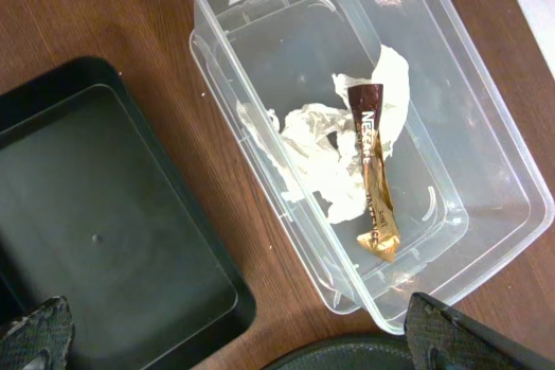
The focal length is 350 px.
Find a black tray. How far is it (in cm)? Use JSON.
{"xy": [52, 206], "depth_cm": 30.9}
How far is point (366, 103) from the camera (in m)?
0.322
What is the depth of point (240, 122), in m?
0.331
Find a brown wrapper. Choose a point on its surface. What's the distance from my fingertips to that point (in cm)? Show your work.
Where the fingertips would meet: pixel (239, 313), depth ~ 9.5 cm
Brown wrapper: pixel (381, 240), depth ~ 33.8 cm
Ahead = object depth - fingertip depth = 33.8 - 9.5 = 24.3 cm
Right of the fingertips ~ 13.8 cm
Down from the fingertips ~ 1.4 cm
Distance = sqrt(ahead**2 + right**2 + down**2) = sqrt(24.3**2 + 13.8**2 + 1.4**2) = 28.0 cm
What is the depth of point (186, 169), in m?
0.334
